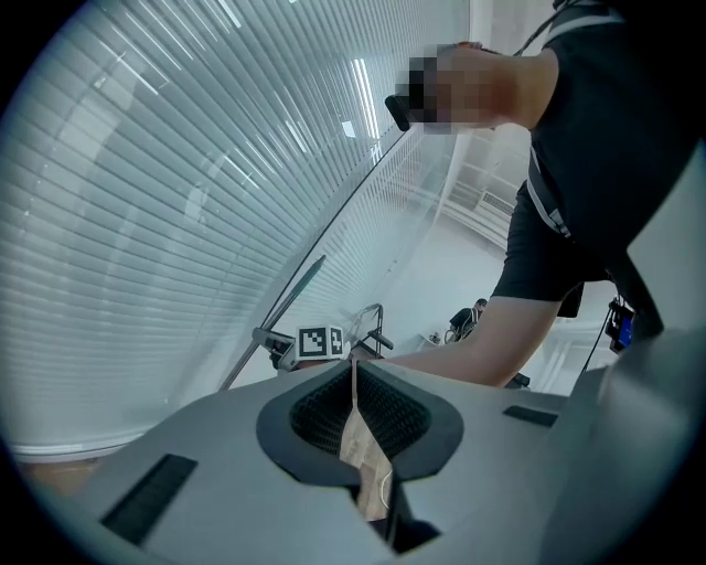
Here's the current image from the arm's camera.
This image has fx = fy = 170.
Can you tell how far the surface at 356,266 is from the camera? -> About 825 millimeters
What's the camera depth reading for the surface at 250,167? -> About 222 millimeters
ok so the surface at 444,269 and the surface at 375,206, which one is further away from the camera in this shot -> The surface at 444,269
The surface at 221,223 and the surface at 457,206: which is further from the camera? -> The surface at 457,206
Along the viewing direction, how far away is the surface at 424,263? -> About 2563 millimeters
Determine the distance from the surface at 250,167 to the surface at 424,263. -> About 2692 millimeters
